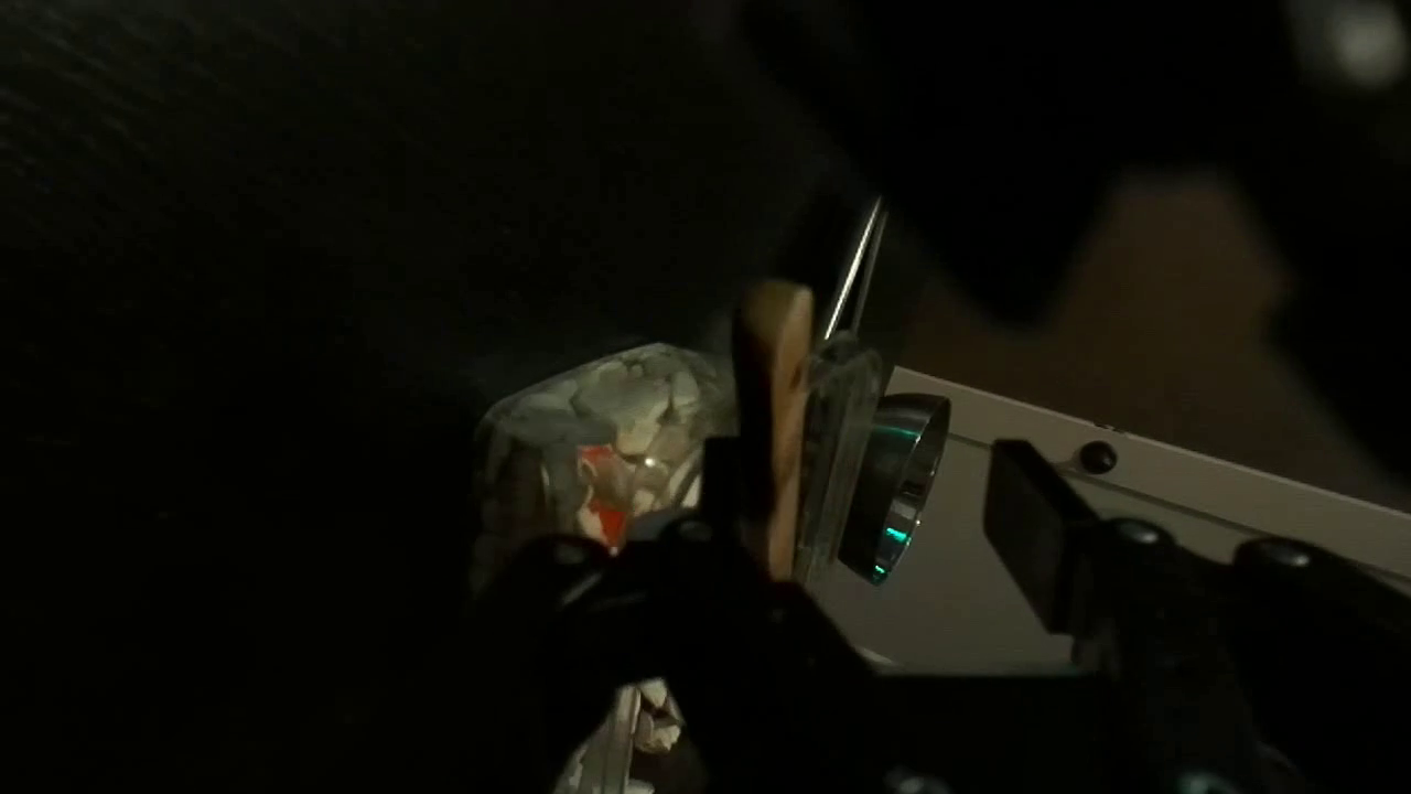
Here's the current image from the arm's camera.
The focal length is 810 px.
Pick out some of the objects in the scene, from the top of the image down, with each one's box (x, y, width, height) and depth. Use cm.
clear plastic container: [471, 334, 410, 460], 20.5 cm
white metal panel: [818, 368, 593, 305], 190.9 cm
metal bowl: [839, 394, 111, 190], 44.9 cm

